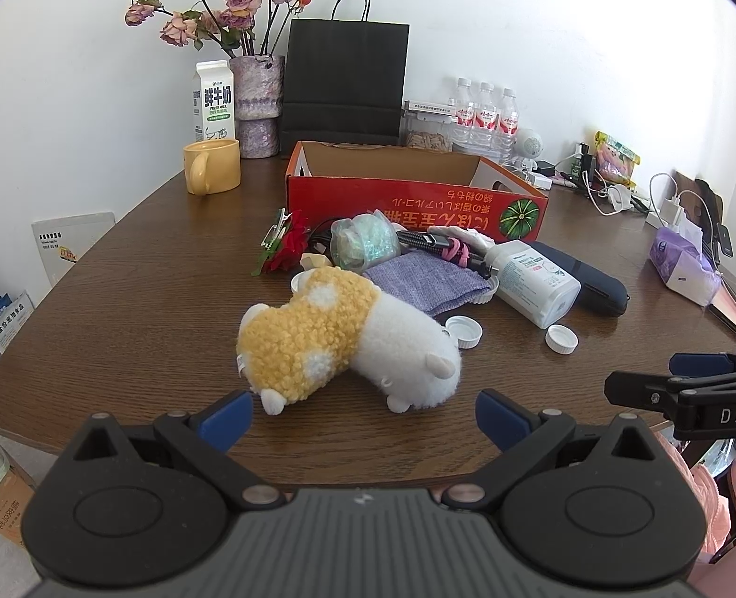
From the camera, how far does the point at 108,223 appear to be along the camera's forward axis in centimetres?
85.4

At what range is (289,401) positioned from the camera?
184mm

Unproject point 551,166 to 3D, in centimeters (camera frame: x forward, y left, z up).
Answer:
(83.0, -50.8, 36.9)

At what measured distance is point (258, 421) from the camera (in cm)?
19.4

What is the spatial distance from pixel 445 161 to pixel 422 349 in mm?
485

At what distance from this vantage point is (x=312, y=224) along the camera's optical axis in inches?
15.35

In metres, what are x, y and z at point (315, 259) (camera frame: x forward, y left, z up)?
(0.299, 0.045, 0.034)

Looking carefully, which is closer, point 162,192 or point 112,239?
point 112,239

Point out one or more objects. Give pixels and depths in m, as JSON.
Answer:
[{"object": "plush toy", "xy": [338, 339], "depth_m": 0.200}, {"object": "pale green wrapped roll", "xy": [366, 240], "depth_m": 0.298}, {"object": "brown wooden table", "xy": [131, 283], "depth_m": 0.296}, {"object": "red fabric flower", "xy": [288, 247], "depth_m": 0.301}, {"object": "open red cardboard box", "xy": [413, 208], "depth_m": 0.391}]

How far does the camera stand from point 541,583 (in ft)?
0.110

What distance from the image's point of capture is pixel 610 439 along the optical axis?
70 millimetres

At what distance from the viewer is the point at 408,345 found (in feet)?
0.644

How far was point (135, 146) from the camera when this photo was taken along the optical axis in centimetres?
74.2

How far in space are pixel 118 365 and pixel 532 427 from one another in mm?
264

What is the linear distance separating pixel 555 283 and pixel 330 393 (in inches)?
8.29

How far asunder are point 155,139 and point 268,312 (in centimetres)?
86.8

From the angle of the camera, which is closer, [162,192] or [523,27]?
[162,192]

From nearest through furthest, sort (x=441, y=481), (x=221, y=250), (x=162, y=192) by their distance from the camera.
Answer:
1. (x=441, y=481)
2. (x=221, y=250)
3. (x=162, y=192)
